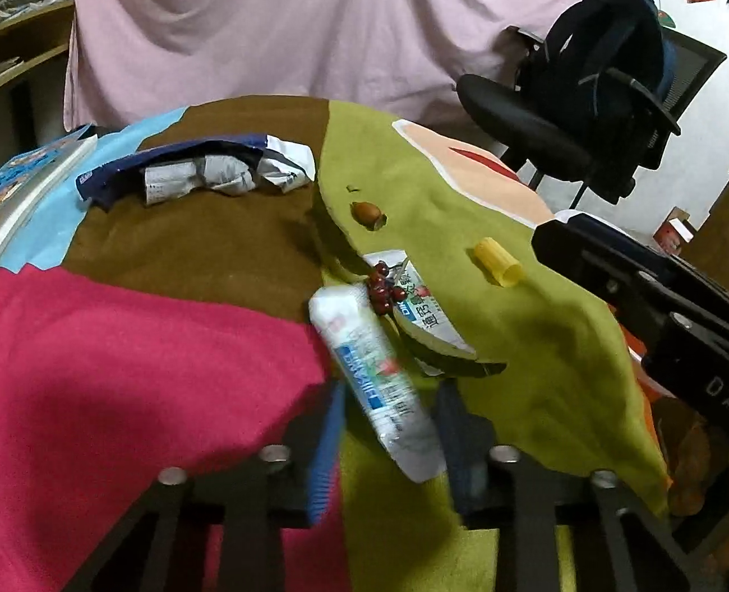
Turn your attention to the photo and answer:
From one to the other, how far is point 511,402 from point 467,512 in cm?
7.2

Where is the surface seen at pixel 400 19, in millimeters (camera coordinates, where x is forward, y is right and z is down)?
(733, 84, -779)

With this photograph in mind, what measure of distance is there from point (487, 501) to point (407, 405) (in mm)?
54

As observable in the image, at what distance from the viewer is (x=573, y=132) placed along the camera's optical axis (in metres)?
0.591

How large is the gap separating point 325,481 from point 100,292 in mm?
126

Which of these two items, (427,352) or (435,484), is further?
(427,352)

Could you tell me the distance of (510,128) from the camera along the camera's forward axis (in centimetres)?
57.2

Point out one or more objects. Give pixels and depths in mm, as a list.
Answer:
- patchwork tablecloth (542, 327): 159 mm
- torn printed wrapper (430, 315): 149 mm
- leaf (452, 363): 118 mm
- toothpaste tube (377, 383): 119 mm
- acorn-like nut (367, 213): 199 mm

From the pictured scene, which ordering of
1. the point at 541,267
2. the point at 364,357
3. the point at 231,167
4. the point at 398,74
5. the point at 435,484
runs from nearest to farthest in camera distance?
the point at 435,484
the point at 364,357
the point at 231,167
the point at 541,267
the point at 398,74

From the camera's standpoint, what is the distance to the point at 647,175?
132.3cm

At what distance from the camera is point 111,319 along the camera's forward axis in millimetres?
112

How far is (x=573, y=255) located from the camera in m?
0.111

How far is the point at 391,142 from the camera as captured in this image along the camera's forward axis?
0.857ft

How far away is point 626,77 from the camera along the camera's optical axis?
0.368 metres

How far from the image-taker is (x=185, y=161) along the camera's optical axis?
160 mm

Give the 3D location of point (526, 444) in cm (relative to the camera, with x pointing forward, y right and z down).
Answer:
(11.3, 6.1, 5.7)

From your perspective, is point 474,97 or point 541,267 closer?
point 541,267

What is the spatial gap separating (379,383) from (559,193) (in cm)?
162.2
